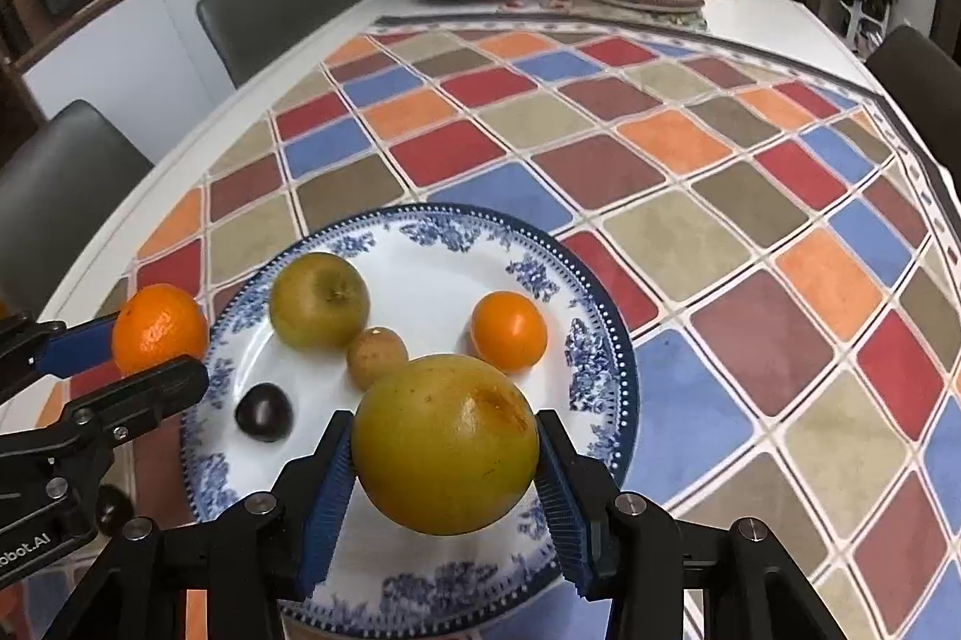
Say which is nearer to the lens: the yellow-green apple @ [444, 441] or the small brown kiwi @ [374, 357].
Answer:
the yellow-green apple
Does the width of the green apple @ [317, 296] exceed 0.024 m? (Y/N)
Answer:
Y
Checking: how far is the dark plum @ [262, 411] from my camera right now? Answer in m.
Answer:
0.177 m
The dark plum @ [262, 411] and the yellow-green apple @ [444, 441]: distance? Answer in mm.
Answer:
121 mm
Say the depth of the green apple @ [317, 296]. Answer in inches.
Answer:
7.3 in
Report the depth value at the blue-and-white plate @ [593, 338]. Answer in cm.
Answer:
18.1 cm
